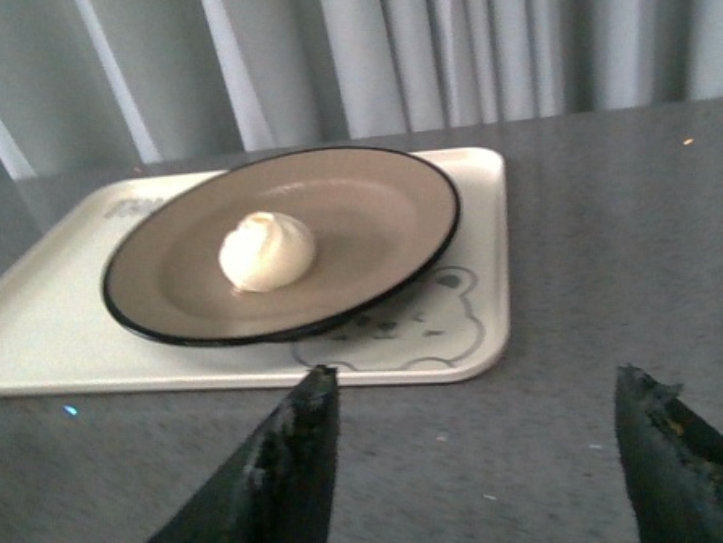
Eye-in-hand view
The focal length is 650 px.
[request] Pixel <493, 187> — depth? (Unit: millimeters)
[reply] Around 507 mm.
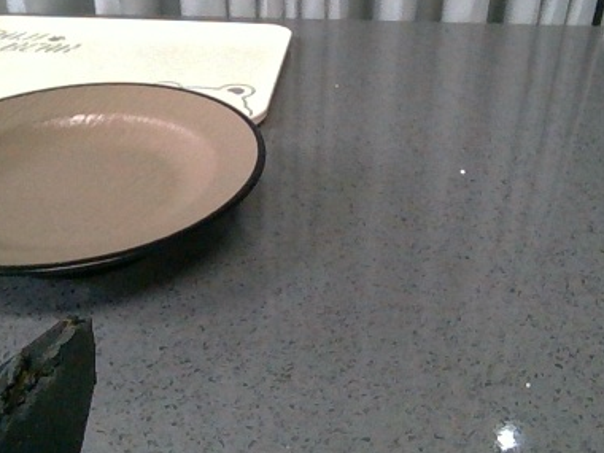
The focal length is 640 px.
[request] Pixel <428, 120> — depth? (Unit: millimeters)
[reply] Around 537 mm.
